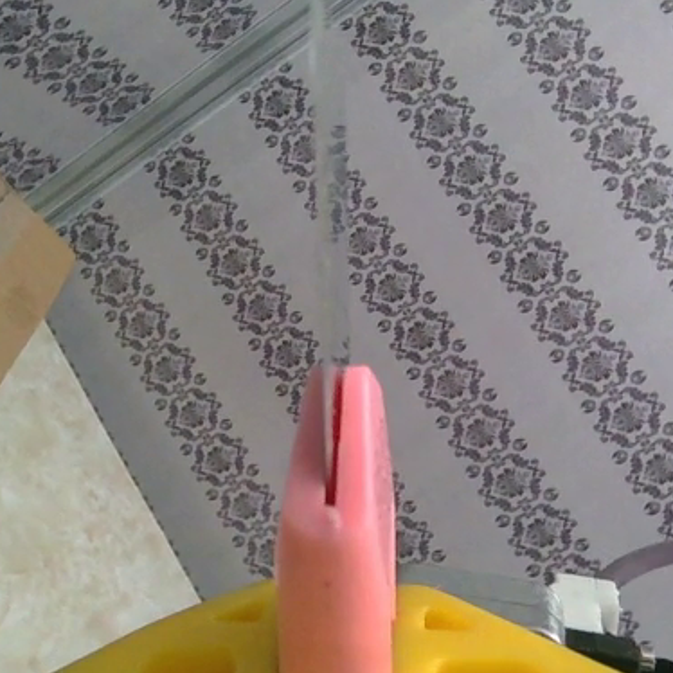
1. Euclidean distance, fingertips → the knife at 339,537?
0.042 meters
